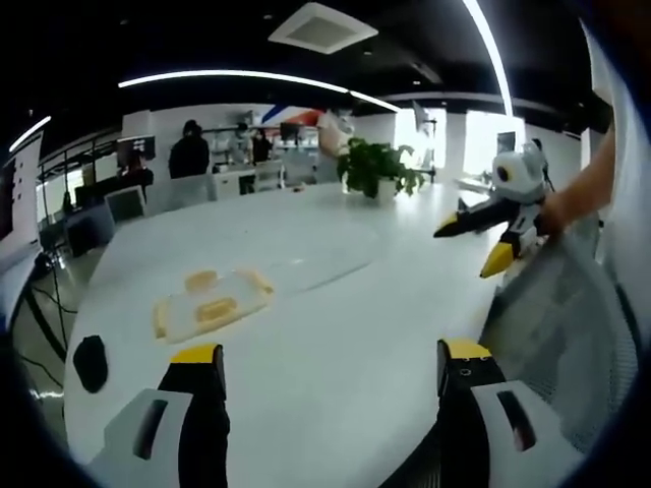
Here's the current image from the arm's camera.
can see the white table:
1
shallower of the point at (x=268, y=172) and the potted plant:
the potted plant
